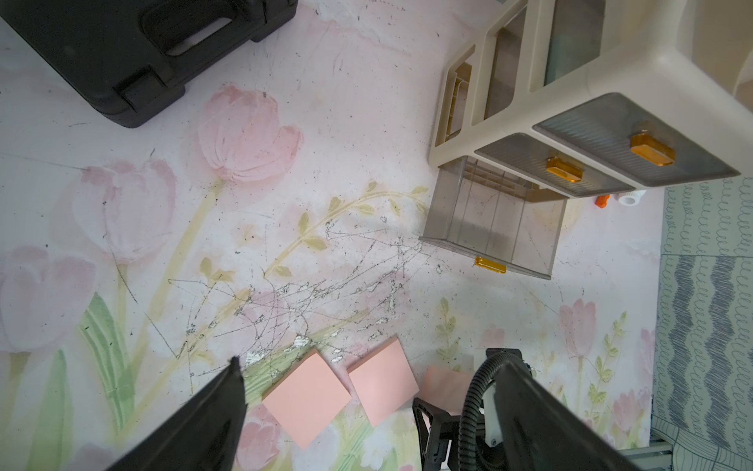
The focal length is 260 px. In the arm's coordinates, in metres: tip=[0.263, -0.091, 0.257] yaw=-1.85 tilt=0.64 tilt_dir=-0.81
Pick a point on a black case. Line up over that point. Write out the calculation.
Black case: at (106, 43)
Spot straight below the gripper: (301, 289)
Error right in the picture: about -0.165 m
Error up in the picture: about 0.203 m
Picture right, in the arm's axes = (cos(yaw), sin(yaw)) = (cos(-1.85), sin(-1.85)) = (-0.276, -0.961)
Picture up, in the arm's axes = (-sin(yaw), cos(yaw)) = (0.961, -0.276)
Move = error right * picture right + error up * picture up = -0.165 * (-0.276, -0.961) + 0.203 * (0.961, -0.276) = (0.241, 0.103) m
Target = tip + move = (0.263, -0.091) + (0.241, 0.103) = (0.504, 0.012) m
Distance to move = sqrt(0.241^2 + 0.103^2) = 0.262 m
Lined up before moving (within 0.02 m)? 0.262 >= 0.02, so no
